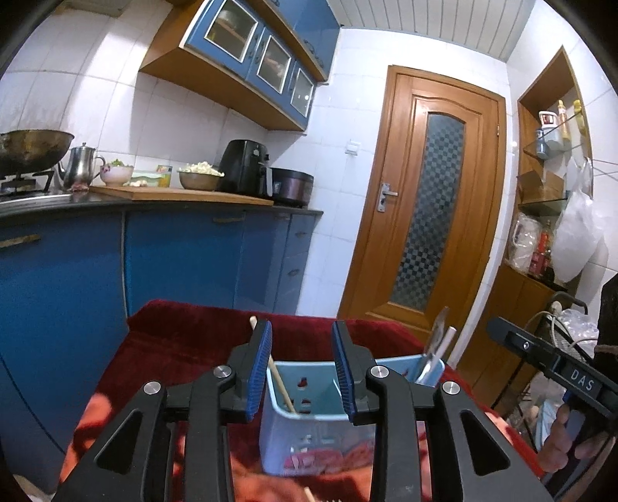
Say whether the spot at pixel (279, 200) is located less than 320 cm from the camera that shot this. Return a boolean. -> true
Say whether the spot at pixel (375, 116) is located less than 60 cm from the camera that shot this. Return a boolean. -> false
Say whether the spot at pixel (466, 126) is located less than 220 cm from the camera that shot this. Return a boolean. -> true
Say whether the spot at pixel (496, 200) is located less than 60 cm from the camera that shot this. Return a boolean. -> false
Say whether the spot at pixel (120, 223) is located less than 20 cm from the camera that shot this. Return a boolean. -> false
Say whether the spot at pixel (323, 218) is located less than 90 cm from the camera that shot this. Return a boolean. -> false
